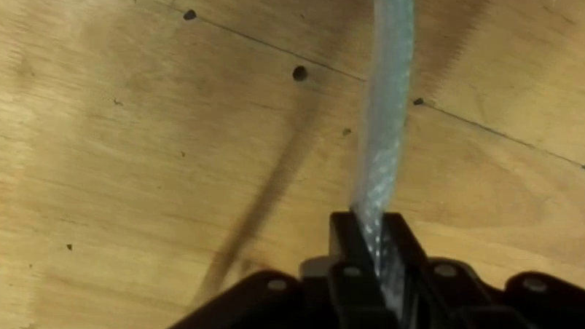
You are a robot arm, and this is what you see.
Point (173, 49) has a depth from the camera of 291 millimetres.
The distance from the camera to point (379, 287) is 121 millimetres.
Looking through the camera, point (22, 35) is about 272 millimetres away.
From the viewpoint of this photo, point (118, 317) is 366 millimetres away.
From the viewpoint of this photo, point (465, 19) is 317 millimetres away.
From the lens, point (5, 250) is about 325 millimetres away.
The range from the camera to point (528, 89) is 348 millimetres.
